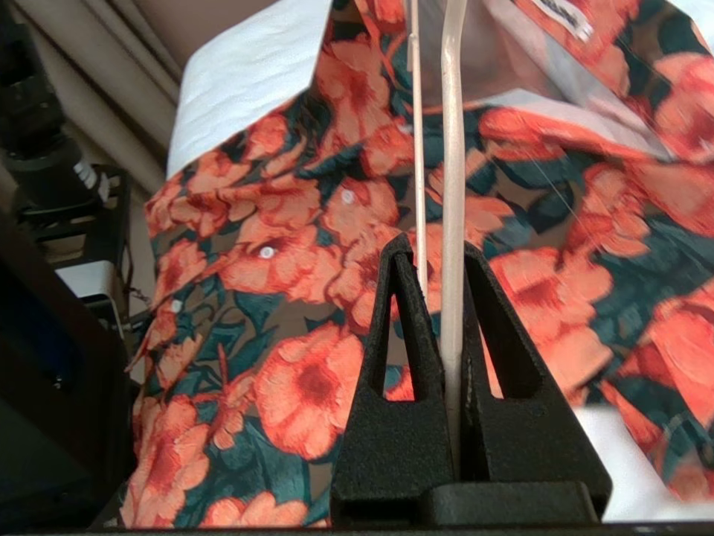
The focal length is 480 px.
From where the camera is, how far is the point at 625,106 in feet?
1.15

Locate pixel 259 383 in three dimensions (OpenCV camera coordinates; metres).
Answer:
(-0.078, 0.092, 0.388)

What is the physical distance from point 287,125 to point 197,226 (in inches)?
6.23

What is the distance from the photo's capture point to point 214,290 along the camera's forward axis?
0.47 meters

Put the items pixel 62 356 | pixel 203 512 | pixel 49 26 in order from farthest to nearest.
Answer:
pixel 49 26 > pixel 62 356 > pixel 203 512

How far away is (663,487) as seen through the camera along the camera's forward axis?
23.4cm

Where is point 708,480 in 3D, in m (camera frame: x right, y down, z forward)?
(0.176, 0.107, 0.222)

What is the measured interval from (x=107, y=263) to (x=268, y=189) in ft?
0.80

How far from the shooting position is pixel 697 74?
30.8cm

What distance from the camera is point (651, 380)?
0.25 metres

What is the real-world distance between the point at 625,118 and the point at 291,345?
12.59 inches

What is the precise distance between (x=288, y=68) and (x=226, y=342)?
0.44m

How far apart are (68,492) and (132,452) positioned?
0.234ft

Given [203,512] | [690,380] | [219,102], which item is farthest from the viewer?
[219,102]

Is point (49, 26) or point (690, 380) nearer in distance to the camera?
point (690, 380)

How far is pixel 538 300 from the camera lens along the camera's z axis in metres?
0.32

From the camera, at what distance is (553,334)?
302 mm

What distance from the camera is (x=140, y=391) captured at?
53.6 centimetres

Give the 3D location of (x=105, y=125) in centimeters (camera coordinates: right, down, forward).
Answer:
(-75.5, -43.0, 149.7)

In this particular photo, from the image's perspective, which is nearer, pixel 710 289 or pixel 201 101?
pixel 710 289

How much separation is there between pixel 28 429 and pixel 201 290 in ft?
0.56

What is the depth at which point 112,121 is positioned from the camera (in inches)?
59.50
